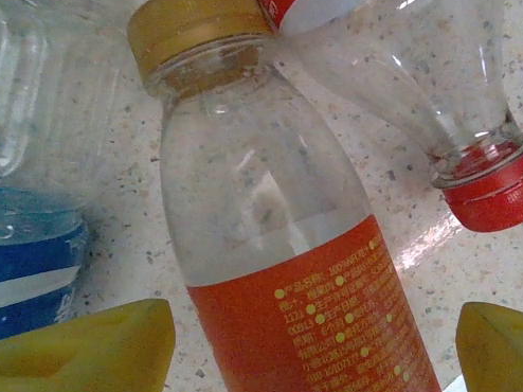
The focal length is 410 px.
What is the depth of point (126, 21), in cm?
14.2
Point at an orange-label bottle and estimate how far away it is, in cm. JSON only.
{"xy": [314, 339], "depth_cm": 9.4}
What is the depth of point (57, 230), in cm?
11.2
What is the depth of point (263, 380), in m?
0.097
